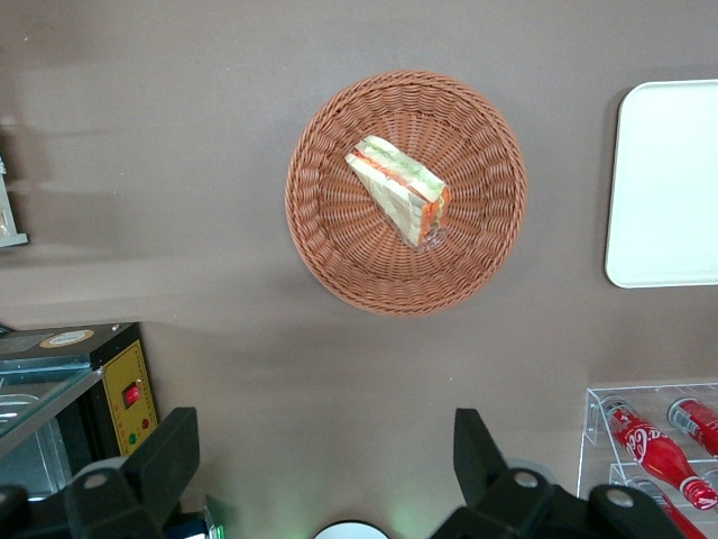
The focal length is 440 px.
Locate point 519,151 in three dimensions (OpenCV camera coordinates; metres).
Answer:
(0.205, -0.162, 0.564)

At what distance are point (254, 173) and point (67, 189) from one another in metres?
0.252

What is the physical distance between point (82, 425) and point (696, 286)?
818 millimetres

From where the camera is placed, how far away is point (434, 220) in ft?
1.648

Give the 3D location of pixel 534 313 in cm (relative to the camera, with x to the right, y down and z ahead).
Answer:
(24.4, 5.4, 61.5)

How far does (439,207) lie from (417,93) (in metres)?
0.146

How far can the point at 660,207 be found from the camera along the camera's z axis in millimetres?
576

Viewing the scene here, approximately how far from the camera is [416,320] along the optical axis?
0.618 metres

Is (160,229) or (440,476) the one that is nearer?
(160,229)

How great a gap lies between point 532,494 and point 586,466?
693mm

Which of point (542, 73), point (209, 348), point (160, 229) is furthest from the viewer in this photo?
point (209, 348)

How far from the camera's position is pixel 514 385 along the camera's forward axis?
641mm

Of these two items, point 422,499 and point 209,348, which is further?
point 422,499

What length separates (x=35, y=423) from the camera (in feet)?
1.351

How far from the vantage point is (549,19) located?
1.733 feet

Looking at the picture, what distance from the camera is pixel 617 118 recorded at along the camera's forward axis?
0.553m

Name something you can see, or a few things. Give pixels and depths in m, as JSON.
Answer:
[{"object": "red button", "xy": [127, 394], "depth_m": 0.568}, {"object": "cream tray", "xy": [668, 185], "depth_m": 0.570}, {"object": "round reddish-brown basket", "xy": [338, 257], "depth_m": 0.576}, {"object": "sandwich", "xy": [397, 188], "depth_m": 0.472}]

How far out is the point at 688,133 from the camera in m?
0.555
